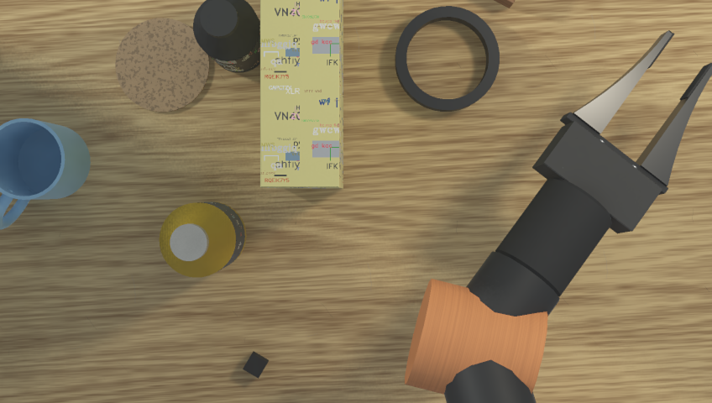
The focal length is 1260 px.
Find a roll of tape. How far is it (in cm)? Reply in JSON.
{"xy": [461, 18], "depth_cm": 116.2}
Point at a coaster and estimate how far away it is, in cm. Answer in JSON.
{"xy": [161, 65], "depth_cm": 118.2}
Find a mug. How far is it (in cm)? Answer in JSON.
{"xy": [39, 164], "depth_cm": 118.3}
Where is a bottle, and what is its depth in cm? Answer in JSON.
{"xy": [229, 34], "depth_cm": 101.6}
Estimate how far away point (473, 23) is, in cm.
116.2
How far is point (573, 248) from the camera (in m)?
0.998
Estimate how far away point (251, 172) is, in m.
1.187
